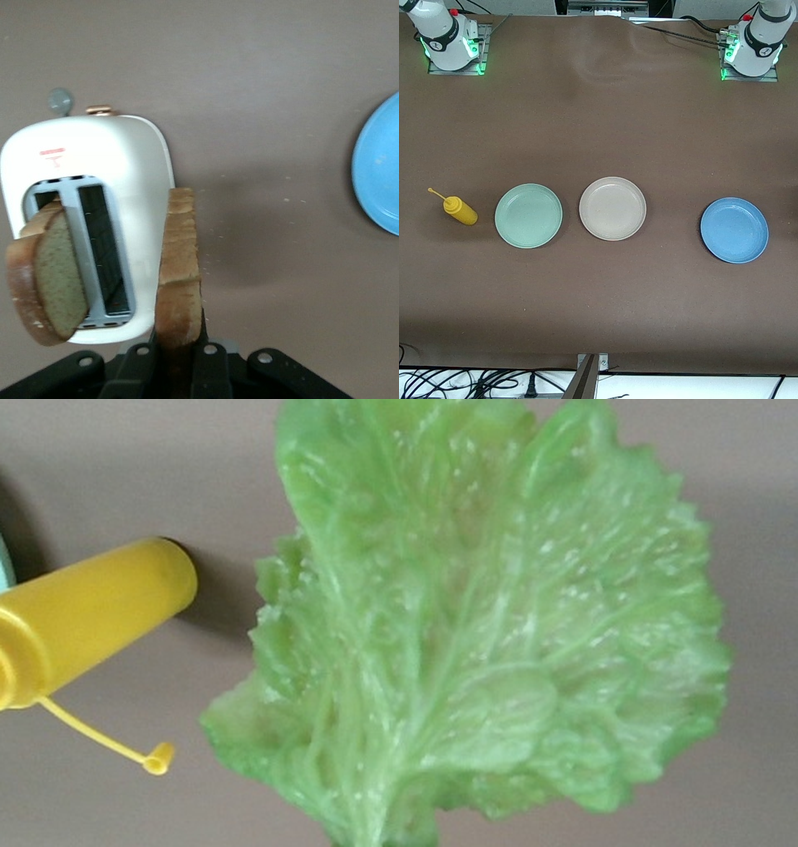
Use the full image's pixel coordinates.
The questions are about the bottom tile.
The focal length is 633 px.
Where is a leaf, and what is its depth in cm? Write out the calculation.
Position in the image: (473, 632)
Opposite edges: (277, 420), (615, 811)
Span in pixels = sqrt((615 - 277)**2 + (811 - 420)**2) = 517 px
Actual span ~ 11.4 cm
Distance from the camera = focal length * actual span / span in pixels = 633 * 11.4 / 517 = 14.0 cm
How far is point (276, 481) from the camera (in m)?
0.348
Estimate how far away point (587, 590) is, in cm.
12.8
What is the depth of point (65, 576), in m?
0.295
